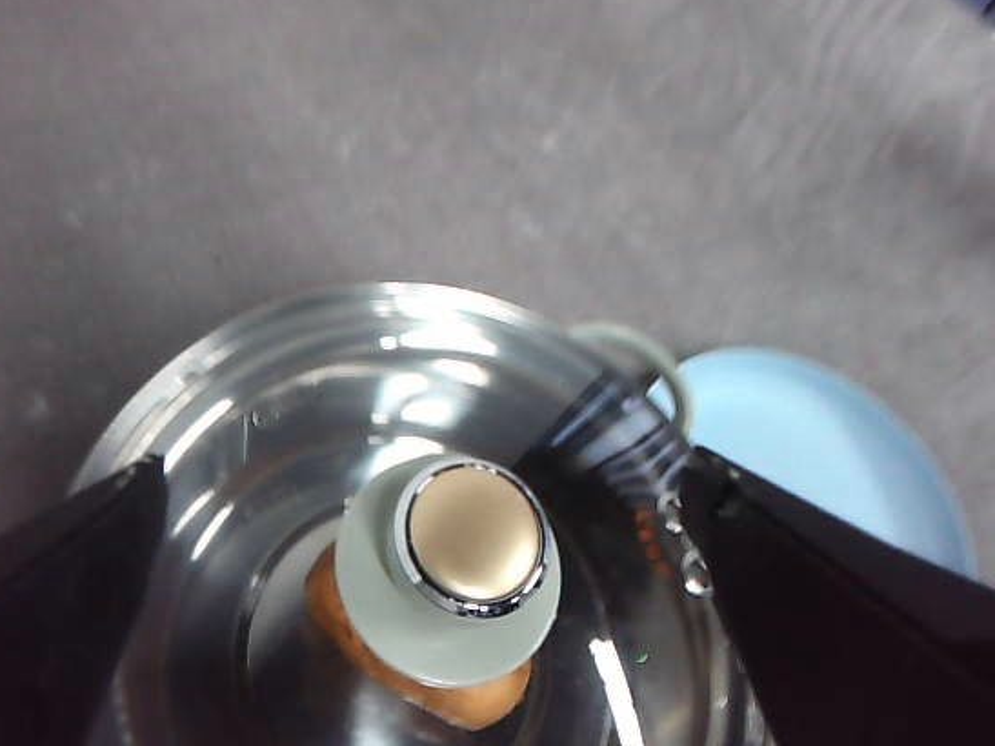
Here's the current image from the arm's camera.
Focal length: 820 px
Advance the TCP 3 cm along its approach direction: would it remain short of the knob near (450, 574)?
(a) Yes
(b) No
a
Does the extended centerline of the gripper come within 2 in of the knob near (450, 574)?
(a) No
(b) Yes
a
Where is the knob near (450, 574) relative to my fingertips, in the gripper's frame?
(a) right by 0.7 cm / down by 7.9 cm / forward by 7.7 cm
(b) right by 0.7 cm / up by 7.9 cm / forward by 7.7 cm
a
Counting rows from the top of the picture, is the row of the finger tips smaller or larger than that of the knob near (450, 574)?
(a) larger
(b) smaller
b
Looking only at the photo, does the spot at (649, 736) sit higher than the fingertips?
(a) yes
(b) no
b
